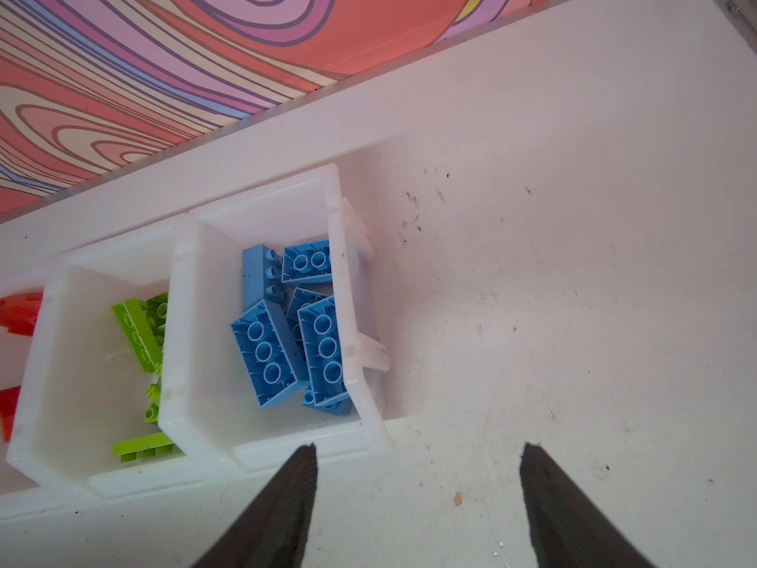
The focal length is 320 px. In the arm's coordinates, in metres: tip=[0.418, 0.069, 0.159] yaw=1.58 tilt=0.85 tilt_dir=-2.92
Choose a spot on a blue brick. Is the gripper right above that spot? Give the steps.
Blue brick: pixel (273, 356)
Where the gripper would land: (460, 431)
Offset right in the image ~ -0.122 m
Offset up in the image ~ 0.048 m
Image right, in the arm's axes = (cos(yaw), sin(yaw)) = (cos(1.58), sin(1.58)) = (-0.009, 1.000)
Image up, in the arm's axes = (-sin(yaw), cos(yaw)) = (-1.000, -0.009)
Move = offset right * image right + offset up * image up = -0.122 * (-0.009, 1.000) + 0.048 * (-1.000, -0.009) = (-0.047, -0.122) m
New position = tip + move = (0.418, 0.069) + (-0.047, -0.122) = (0.371, -0.053) m
Length of the move = sqrt((-0.047)**2 + (-0.122)**2) = 0.131 m
Lined up (within 0.02 m)? 0.131 >= 0.02, so no
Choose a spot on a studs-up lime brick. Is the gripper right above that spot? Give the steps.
Studs-up lime brick: pixel (146, 446)
Where the gripper would land: (460, 431)
Offset right in the image ~ -0.232 m
Offset up in the image ~ -0.008 m
Image right, in the arm's axes = (cos(yaw), sin(yaw)) = (cos(1.58), sin(1.58)) = (-0.009, 1.000)
Image up, in the arm's axes = (-sin(yaw), cos(yaw)) = (-1.000, -0.009)
Move = offset right * image right + offset up * image up = -0.232 * (-0.009, 1.000) + (-0.008) * (-1.000, -0.009) = (0.010, -0.232) m
New position = tip + move = (0.418, 0.069) + (0.010, -0.232) = (0.428, -0.163) m
Length of the move = sqrt(0.010**2 + (-0.232)**2) = 0.232 m
Lined up (within 0.02 m)? 0.232 >= 0.02, so no
